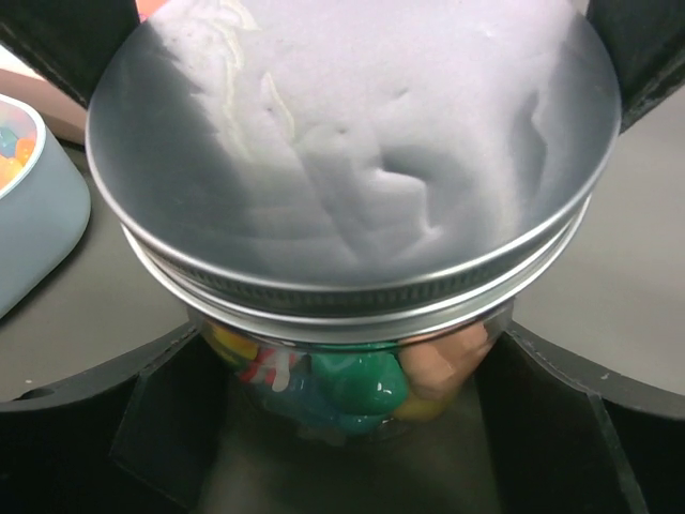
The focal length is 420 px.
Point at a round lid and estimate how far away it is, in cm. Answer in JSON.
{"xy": [291, 149], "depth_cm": 6.6}
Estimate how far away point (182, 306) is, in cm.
14.0
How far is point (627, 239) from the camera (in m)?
0.150
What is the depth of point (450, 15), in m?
0.077
